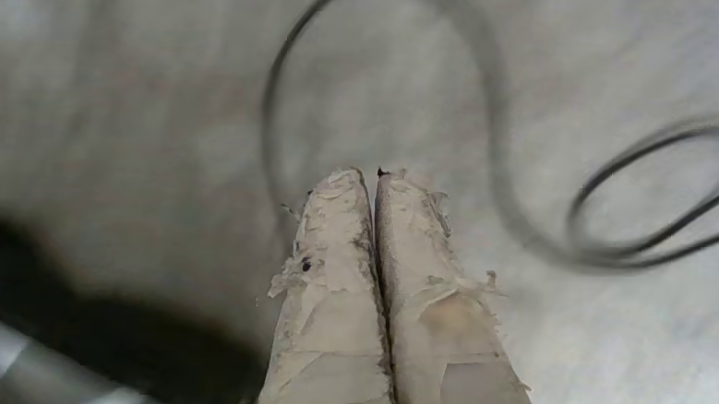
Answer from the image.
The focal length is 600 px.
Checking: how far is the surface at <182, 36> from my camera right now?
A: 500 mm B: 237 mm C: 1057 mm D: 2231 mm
A
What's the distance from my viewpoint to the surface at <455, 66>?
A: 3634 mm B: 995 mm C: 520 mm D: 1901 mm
C
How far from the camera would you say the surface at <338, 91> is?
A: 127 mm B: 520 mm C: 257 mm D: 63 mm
B
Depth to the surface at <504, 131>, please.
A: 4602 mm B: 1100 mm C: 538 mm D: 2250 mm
C
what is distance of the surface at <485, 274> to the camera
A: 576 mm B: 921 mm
A
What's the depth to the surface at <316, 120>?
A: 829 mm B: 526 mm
B
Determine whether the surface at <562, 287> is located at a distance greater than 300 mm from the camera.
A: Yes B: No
A
